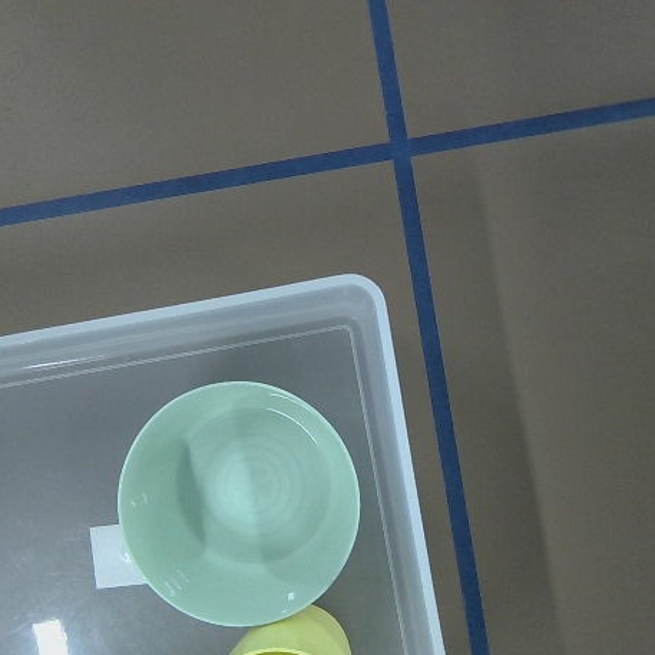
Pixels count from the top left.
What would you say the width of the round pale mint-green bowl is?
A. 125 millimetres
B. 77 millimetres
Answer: A
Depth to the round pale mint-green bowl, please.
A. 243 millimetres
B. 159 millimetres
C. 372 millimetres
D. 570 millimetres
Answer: C
